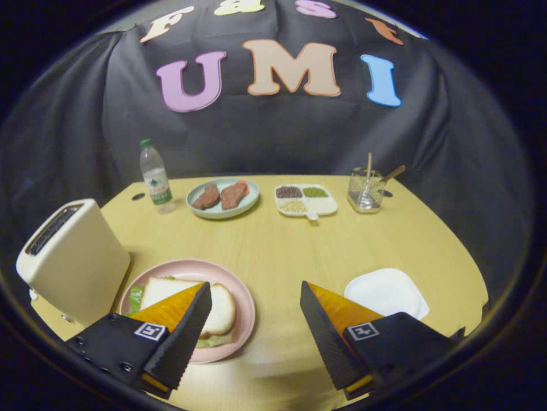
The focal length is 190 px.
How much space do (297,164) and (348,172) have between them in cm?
23.0

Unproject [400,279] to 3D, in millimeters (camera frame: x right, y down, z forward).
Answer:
(225, 144, 245)

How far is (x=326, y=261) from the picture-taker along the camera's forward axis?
324 mm

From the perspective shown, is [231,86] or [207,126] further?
[207,126]

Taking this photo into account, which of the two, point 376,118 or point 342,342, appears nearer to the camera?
point 342,342

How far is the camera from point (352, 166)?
2.439 ft

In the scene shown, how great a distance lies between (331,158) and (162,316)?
0.786m

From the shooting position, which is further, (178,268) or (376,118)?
(376,118)

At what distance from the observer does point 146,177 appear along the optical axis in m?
0.401

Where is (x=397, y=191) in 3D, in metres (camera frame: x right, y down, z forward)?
(0.504, -0.070, 0.638)

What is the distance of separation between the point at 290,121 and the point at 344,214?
45.6 cm

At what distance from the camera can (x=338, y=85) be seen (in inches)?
22.05

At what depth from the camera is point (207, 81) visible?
549mm

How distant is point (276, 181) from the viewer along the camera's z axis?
67.8cm

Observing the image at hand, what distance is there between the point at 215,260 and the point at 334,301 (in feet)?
0.889

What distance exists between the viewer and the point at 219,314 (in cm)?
19.1

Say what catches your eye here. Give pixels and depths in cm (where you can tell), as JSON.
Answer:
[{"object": "pink plate", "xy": [240, 297], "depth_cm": 23.5}, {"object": "cream toaster", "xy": [73, 259]}, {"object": "glass jar", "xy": [366, 191]}, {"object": "divided dish", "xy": [305, 199], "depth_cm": 51.1}, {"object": "yellow table", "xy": [292, 251], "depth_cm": 35.0}, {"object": "water bottle", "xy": [155, 176]}]

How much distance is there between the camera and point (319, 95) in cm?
59.1
